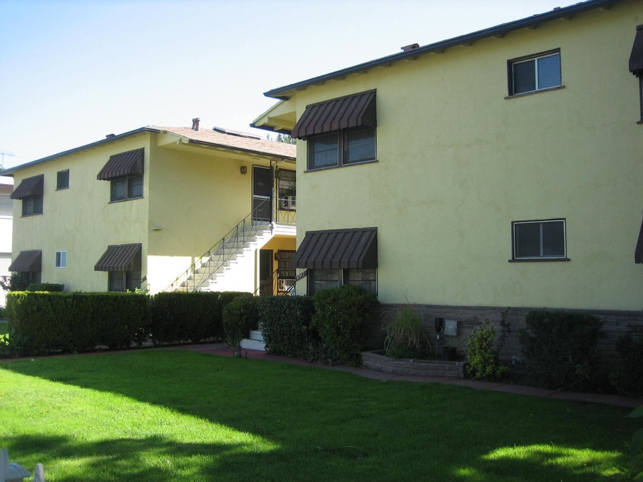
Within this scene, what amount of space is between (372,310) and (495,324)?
2.78 m

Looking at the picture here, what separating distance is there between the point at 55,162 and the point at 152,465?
72.1ft

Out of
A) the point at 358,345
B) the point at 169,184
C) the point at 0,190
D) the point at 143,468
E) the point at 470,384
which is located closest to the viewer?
the point at 143,468

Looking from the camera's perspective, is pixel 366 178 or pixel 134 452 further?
pixel 366 178

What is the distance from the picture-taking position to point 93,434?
718 cm

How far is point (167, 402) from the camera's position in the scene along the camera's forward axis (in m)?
8.88

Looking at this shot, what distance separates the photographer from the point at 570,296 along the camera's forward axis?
1078cm

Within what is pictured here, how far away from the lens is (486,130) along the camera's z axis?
12.1m

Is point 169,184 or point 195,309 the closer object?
point 195,309

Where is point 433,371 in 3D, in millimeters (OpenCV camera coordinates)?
(2040, 2369, 11531)

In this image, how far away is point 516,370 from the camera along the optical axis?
11211 millimetres

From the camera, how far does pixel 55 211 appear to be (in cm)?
2525

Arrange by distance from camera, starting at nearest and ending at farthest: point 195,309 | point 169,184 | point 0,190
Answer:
point 195,309, point 169,184, point 0,190

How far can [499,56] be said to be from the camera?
12.0m

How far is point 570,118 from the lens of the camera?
36.0 feet

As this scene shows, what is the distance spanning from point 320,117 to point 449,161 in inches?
135

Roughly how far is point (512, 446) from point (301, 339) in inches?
303

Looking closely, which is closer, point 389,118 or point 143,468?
point 143,468

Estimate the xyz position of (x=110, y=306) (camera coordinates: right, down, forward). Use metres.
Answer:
(-5.28, 1.65, 15.84)

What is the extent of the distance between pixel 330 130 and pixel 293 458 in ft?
29.9

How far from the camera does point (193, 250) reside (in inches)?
843

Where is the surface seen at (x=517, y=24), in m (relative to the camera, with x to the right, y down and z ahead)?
(3.49, -3.86, 11.31)

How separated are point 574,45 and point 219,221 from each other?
1406cm
